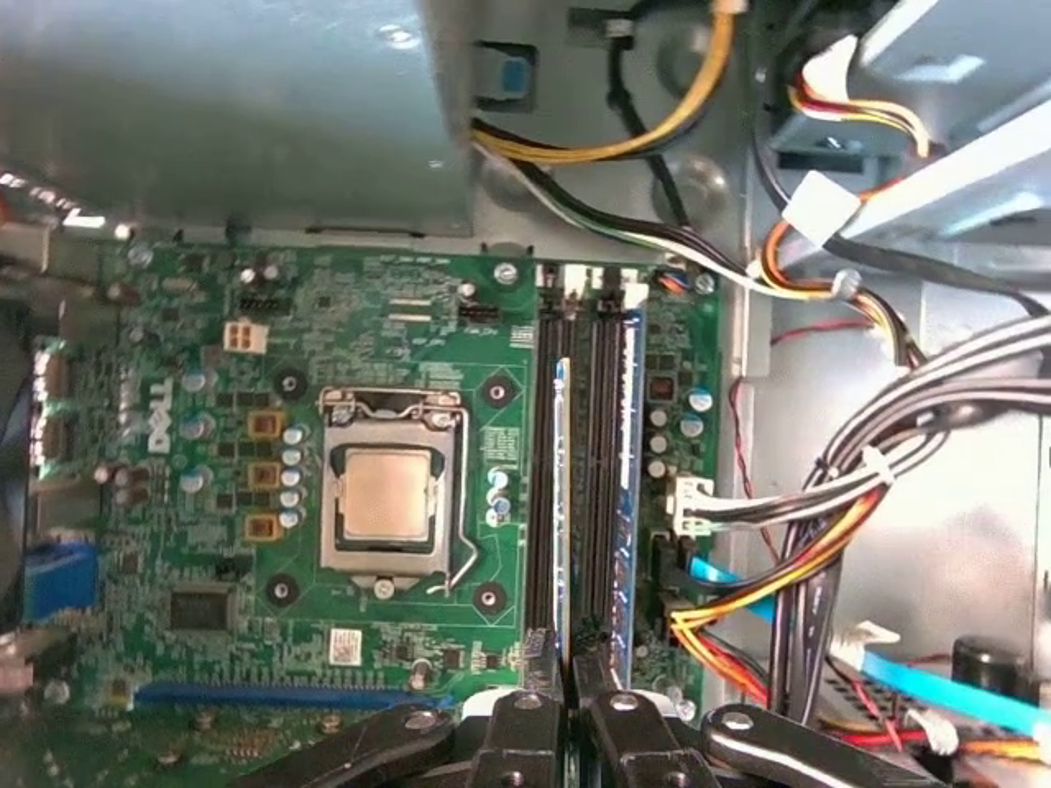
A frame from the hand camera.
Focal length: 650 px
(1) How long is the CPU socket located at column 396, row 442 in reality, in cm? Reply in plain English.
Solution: The overall length of the CPU socket located at column 396, row 442 works out to 7.2 centimeters.
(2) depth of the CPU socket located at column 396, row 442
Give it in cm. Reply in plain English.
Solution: Measured from the camera, the CPU socket located at column 396, row 442 is 23.2 centimeters away.
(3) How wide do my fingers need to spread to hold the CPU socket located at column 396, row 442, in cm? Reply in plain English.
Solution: To fit around the CPU socket located at column 396, row 442, the fingers should spread 5.0 centimeters.
